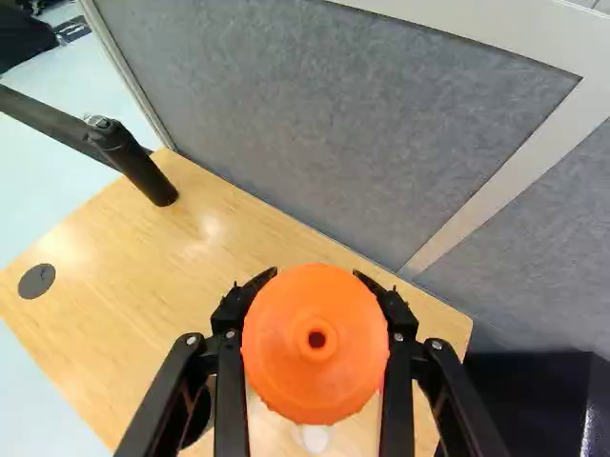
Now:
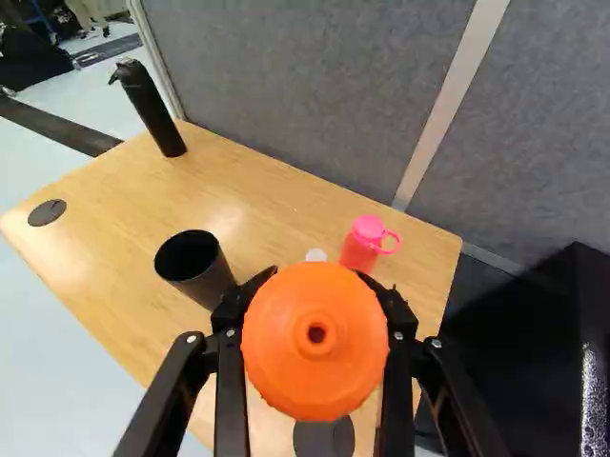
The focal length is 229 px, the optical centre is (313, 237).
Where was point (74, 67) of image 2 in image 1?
[59, 42]
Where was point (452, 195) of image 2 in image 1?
[466, 280]
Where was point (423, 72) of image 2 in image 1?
[448, 180]
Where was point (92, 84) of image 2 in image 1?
[79, 63]
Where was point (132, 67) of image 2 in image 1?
[105, 130]
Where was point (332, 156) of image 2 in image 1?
[336, 218]
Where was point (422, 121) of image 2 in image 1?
[441, 218]
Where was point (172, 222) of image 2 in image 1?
[166, 296]
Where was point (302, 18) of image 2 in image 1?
[303, 94]
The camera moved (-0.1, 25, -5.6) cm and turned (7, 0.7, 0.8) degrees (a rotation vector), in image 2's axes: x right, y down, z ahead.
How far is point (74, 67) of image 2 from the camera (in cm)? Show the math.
In image 1: (59, 42)
Lens distortion: too large to triangulate
Depth by eye ~ 295.3 cm
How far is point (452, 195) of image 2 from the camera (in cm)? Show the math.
In image 1: (466, 280)
Lens distortion: small
With the camera's turn undone = (466, 280) rotated by (-7, -0.7, -0.8) degrees = (467, 307)
Shift in y = 307 - 195 = 112 px
Pixels from centre = 307 - 237 = 70 px
Depth = (focal length * move down - pixels from centre * move ahead) / shift = (229 * 25 - 70 * (-5.6)) / 112 = (5725 - (-392)) / 112 = 6117 / 112 = 54.6 cm
